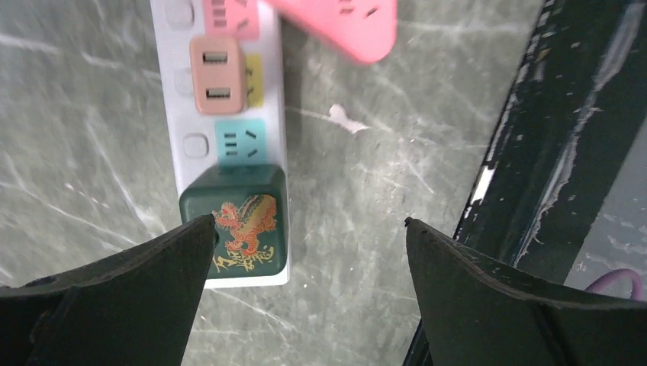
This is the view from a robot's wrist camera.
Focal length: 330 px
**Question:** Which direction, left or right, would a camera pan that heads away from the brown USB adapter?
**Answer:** Right

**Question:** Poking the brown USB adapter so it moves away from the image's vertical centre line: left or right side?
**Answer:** Right

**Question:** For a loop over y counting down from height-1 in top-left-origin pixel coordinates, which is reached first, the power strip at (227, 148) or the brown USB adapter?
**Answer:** The power strip

